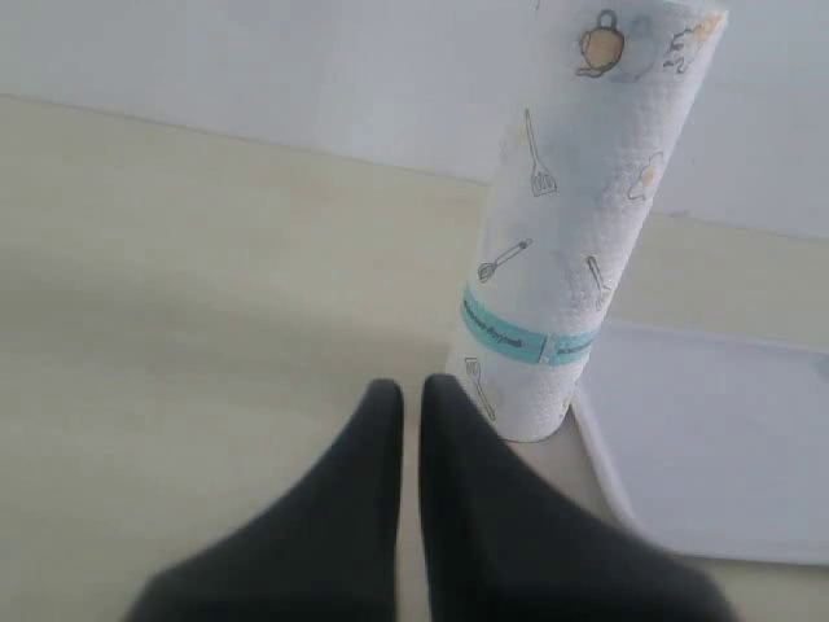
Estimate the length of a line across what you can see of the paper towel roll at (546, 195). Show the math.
True span: about 7.4 cm
Edge pixels: (496, 175), (637, 233)
Apparent span = sqrt((637 - 496)^2 + (233 - 175)^2) = 152 px
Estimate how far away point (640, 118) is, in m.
0.272
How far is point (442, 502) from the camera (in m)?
0.087
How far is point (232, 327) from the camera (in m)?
0.415
